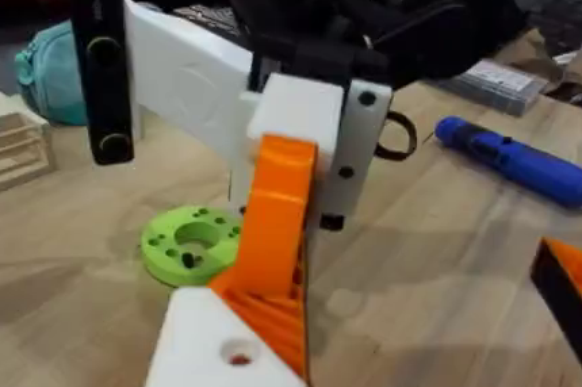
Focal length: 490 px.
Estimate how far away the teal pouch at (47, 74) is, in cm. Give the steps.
Physical span ≈ 9.4 cm
Edges: (40, 31), (55, 122)
Span in the image = √((55 - 40)² + (122 - 31)²) = 92 px
Depth = focal length · physical span / span in the image = 490 · 9.4 / 92 = 50.1 cm
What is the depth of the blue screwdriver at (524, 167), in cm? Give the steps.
Physical span ≈ 4.2 cm
Edges: (518, 182), (534, 149)
Span in the image = √((534 - 518)² + (182 - 149)²) = 37 px
Depth = focal length · physical span / span in the image = 490 · 4.2 / 37 = 55.6 cm
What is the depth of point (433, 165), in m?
0.609
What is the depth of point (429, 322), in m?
0.396
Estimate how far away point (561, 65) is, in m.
1.423
